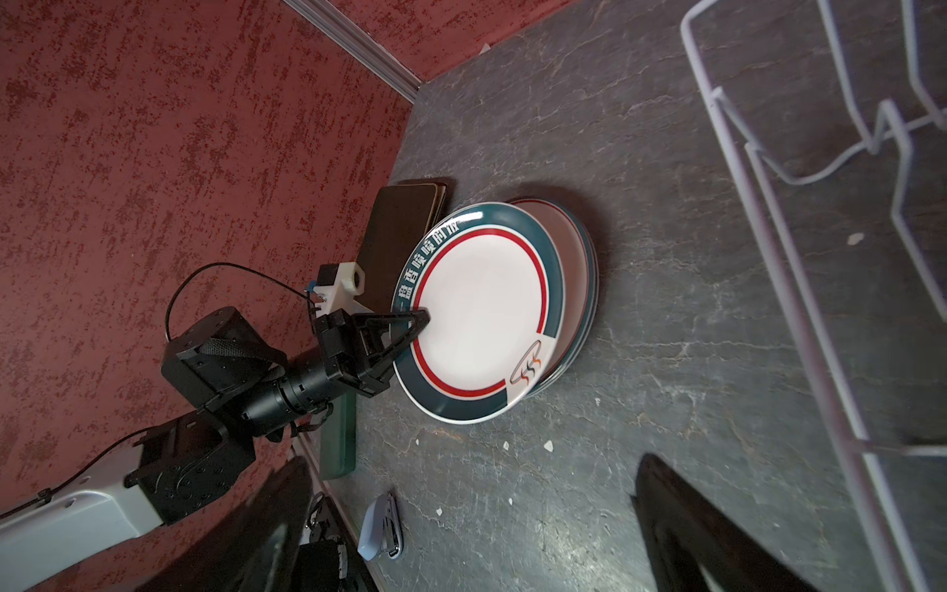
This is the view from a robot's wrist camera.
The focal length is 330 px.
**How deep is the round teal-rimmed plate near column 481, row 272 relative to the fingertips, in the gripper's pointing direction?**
approximately 25.8 cm

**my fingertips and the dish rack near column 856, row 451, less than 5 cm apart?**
no

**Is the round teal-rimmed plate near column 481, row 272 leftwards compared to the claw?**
no

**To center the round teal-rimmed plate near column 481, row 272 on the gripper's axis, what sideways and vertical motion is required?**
1.8 cm to the right / 5.6 cm down

